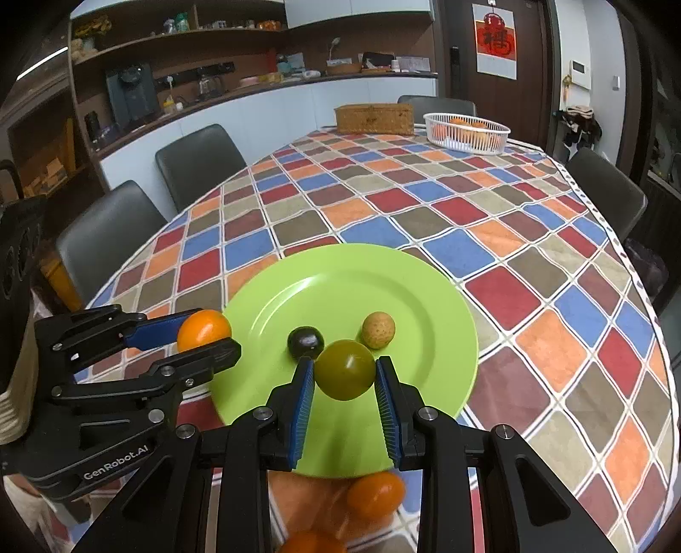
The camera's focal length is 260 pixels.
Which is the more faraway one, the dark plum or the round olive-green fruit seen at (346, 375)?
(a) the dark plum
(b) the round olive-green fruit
a
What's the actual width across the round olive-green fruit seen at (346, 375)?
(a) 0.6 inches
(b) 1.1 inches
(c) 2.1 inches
b
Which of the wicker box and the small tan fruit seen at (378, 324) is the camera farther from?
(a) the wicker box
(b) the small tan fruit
a
